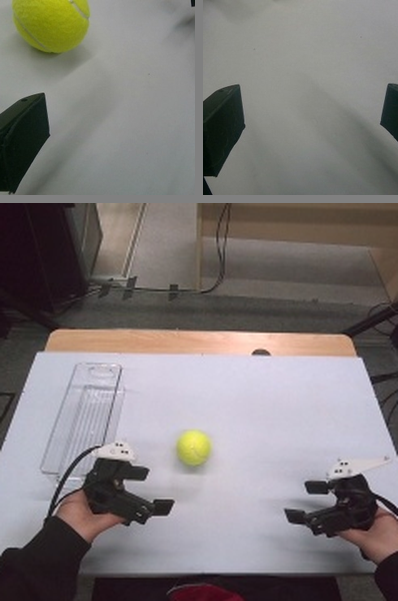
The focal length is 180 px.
[request] Say the depth of the ball located at [51, 24].
[reply] 14.0cm.
[request] which is deeper the spot at [184, 152] or the spot at [187, 88]
[reply] The spot at [187, 88].
[request] Which is the far one, the spot at [4, 168] or the spot at [106, 149]?
[reply] The spot at [106, 149].
[request] Which lies at a shorter distance from the camera: the spot at [107, 179] or the spot at [186, 139]?
[reply] The spot at [107, 179].
[request] What distance separates the spot at [123, 170] from the camera?
[reply] 15.5cm.
